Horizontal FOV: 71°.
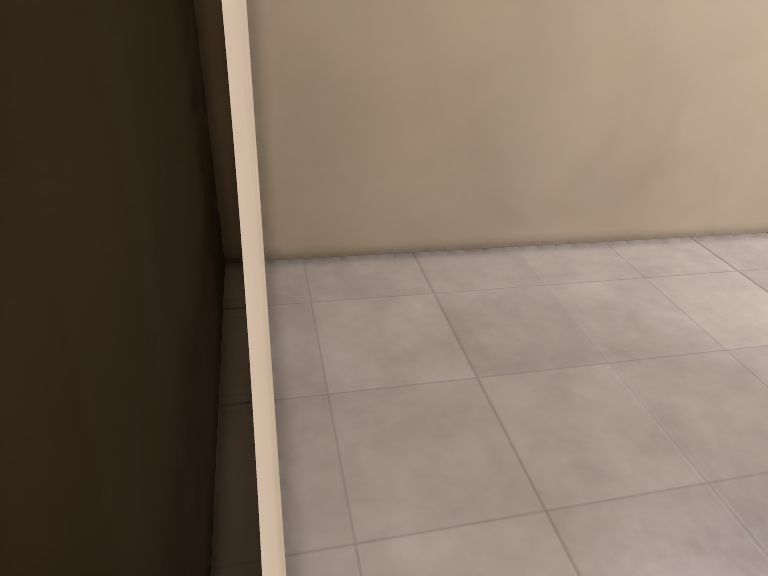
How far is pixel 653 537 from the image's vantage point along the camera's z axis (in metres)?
0.81

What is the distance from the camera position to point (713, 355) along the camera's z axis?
118.3 cm

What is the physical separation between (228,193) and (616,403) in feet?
3.16

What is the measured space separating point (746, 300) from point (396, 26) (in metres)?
1.11

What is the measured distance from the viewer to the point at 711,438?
38.56 inches

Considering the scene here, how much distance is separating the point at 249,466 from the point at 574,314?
82.3 cm

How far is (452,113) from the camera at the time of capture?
1.28 meters

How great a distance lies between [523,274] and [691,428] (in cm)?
55.4

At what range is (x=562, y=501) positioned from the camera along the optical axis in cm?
84.9

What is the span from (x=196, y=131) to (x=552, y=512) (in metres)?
0.86

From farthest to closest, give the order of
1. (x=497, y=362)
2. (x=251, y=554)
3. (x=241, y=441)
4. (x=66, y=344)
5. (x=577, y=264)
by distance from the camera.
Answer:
1. (x=577, y=264)
2. (x=497, y=362)
3. (x=241, y=441)
4. (x=251, y=554)
5. (x=66, y=344)

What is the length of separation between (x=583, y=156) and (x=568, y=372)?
0.63 meters

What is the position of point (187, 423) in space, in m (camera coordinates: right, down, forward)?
(-0.229, 0.158, 0.621)

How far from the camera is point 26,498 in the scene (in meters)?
0.22

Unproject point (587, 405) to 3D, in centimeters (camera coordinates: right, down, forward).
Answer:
(39.2, 22.7, 102.9)

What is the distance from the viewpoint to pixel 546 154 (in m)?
1.39

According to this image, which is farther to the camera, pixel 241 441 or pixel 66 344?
pixel 241 441

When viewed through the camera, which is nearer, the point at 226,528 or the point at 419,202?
the point at 226,528

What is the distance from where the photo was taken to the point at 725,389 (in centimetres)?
109.3

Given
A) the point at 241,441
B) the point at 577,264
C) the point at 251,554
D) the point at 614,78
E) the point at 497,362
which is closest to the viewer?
the point at 251,554

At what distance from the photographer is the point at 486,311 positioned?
1.27 meters

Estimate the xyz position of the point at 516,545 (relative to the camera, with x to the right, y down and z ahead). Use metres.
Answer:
(0.194, 0.377, 0.782)
